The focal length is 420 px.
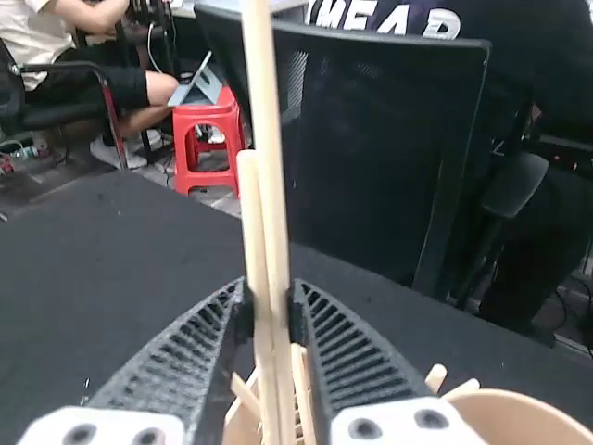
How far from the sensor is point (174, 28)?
179.0cm

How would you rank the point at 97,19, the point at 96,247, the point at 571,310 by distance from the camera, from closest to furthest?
the point at 96,247, the point at 571,310, the point at 97,19

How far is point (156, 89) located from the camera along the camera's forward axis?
65.03 inches

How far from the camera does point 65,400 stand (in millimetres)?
353

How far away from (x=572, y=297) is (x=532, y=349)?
41.36 inches

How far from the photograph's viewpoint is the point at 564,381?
355 millimetres

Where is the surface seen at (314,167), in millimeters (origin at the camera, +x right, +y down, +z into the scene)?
(37, -77, 663)

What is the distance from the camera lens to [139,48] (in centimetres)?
172.8

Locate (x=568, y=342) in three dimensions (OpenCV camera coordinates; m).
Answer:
(0.732, 0.333, 1.111)

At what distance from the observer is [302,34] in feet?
1.744

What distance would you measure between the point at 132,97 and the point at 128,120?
112 millimetres

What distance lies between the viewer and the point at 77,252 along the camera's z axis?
19.67 inches

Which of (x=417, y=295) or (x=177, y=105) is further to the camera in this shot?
(x=177, y=105)

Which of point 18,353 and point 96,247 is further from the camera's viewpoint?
point 96,247

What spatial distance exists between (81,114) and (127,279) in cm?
136.1

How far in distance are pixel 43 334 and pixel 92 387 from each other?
0.089m

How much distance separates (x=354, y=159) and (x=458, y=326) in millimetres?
291

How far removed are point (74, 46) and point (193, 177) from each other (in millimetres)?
648

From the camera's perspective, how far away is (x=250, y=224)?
0.404 feet

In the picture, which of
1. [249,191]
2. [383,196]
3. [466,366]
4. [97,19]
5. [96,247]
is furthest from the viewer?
[97,19]

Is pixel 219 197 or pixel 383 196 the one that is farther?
pixel 219 197

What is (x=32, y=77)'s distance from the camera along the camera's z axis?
1482 mm

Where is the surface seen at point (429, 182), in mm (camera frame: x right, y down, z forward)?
(189, -47, 576)
